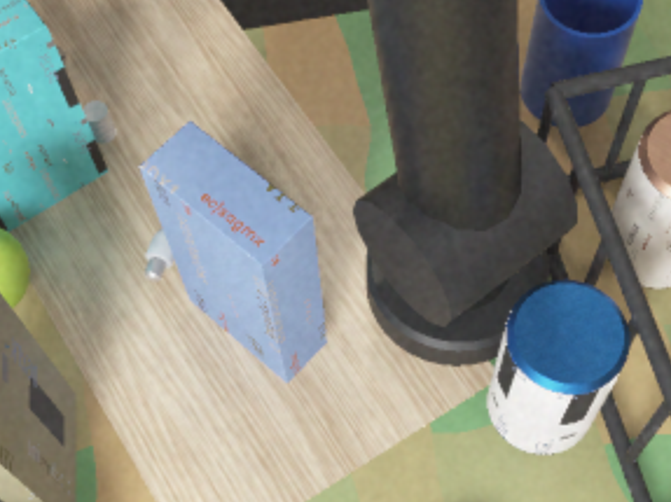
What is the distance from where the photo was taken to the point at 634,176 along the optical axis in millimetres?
662

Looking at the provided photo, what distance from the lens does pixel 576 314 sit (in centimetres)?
60.3

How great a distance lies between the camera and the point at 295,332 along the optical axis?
0.668m

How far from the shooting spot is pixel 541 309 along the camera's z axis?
605 mm

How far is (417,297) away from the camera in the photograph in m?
0.659

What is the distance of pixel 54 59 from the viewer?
670 millimetres

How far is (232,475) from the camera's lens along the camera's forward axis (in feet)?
2.280

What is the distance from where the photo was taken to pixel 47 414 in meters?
0.647
